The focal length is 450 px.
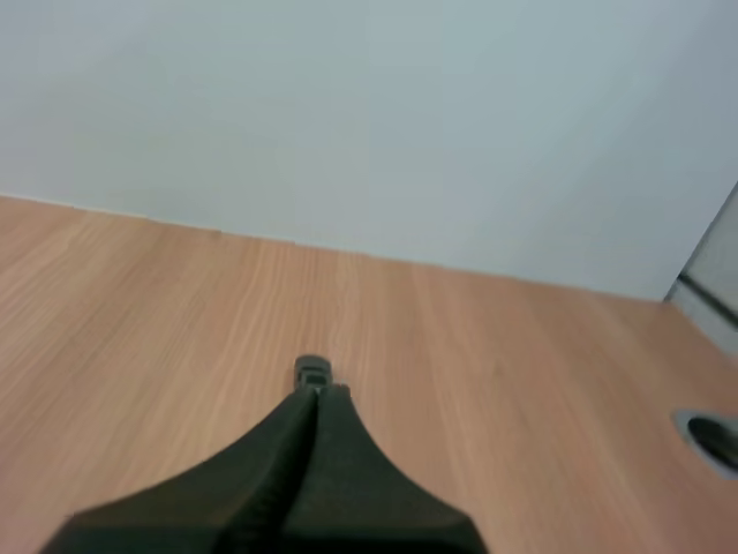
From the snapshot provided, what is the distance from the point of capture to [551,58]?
40.3 centimetres

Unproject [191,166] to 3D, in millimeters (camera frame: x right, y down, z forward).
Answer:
(-180, -115, 446)

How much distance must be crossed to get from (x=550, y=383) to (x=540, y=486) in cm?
10.9

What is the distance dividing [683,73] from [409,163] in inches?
10.53

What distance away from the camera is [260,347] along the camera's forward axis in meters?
0.34

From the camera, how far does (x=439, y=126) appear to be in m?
0.43

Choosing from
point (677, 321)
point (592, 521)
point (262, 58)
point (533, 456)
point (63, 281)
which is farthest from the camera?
point (677, 321)

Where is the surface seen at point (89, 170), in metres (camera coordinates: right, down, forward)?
(-0.284, -0.112, 0.445)

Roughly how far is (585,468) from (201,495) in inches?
12.43

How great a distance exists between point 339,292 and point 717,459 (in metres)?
0.33

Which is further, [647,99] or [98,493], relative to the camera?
[647,99]

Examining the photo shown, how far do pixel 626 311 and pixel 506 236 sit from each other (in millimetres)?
168

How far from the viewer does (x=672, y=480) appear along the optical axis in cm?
31.1

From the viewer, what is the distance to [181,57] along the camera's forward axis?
0.39 metres

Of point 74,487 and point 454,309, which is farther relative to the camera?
point 454,309

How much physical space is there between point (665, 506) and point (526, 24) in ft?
1.28

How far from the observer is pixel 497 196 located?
47.5 centimetres

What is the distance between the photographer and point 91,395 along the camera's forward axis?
0.28m

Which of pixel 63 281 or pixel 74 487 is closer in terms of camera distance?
pixel 74 487

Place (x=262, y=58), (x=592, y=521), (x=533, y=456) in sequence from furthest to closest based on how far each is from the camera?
1. (x=262, y=58)
2. (x=533, y=456)
3. (x=592, y=521)

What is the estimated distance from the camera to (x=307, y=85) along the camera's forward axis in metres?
0.41

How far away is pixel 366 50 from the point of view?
0.39 m

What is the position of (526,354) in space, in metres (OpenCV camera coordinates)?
(0.139, 0.066, 0.403)
